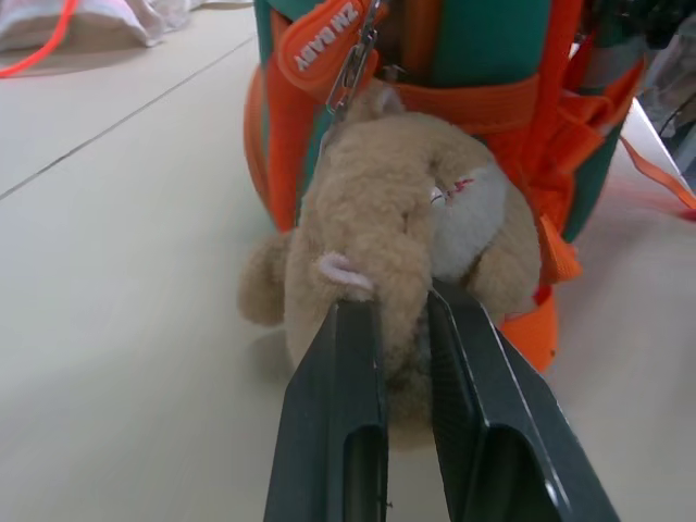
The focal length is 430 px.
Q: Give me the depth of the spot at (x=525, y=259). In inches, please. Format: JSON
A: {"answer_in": 4.0}
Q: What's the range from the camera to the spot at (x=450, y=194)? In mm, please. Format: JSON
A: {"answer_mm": 96}
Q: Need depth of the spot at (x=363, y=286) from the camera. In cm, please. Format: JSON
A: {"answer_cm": 8.6}
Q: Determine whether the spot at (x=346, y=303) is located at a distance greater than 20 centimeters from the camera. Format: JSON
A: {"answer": false}
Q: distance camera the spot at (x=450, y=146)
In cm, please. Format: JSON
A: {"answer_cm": 10.0}
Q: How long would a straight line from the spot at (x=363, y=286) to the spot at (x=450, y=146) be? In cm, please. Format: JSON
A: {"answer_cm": 4.1}
